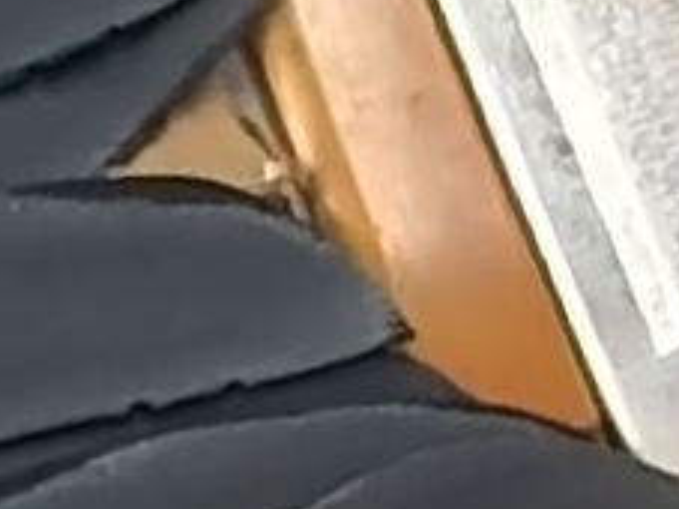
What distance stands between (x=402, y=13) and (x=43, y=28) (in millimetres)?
65

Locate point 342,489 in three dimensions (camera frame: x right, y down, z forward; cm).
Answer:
(0.0, 3.8, 32.2)

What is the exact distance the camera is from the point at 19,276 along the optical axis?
1.118 feet

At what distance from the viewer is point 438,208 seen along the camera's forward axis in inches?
13.51

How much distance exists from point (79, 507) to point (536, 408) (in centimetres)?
7.7

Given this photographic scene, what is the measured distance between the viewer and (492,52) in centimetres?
35.3

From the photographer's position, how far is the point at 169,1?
1.185 feet

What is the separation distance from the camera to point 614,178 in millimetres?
340

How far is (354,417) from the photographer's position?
12.91 inches

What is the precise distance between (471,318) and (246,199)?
45 mm

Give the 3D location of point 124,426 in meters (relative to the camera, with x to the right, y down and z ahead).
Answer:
(-0.036, 0.028, 0.327)

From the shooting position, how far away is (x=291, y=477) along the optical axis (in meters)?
0.324

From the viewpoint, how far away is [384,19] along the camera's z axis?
357 millimetres

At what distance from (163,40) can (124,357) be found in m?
0.063

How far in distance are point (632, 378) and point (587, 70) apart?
0.181 feet

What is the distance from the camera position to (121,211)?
13.67 inches

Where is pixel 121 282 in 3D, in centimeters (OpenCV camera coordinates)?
(-3.7, 0.5, 34.0)
